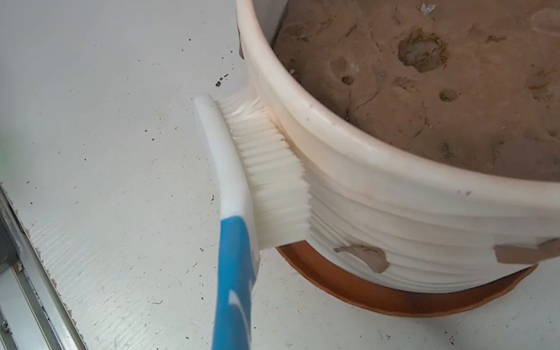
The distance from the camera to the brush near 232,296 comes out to 85 millimeters.
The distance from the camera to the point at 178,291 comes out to 270 millimeters.
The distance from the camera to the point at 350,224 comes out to 144 millimeters.
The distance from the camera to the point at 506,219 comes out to 112 millimeters.
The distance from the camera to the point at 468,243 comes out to 129 millimeters.
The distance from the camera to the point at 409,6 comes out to 197 millimeters.
